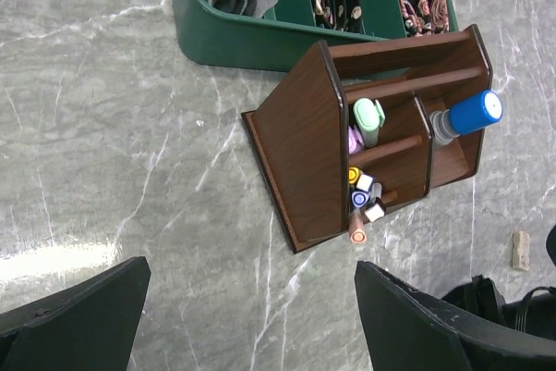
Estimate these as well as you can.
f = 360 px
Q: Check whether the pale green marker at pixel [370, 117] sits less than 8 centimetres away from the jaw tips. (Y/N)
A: N
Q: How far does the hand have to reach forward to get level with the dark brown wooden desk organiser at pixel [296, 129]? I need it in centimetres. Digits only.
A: 16.4
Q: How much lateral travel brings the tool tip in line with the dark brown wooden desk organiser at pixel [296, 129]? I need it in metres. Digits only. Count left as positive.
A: -0.029
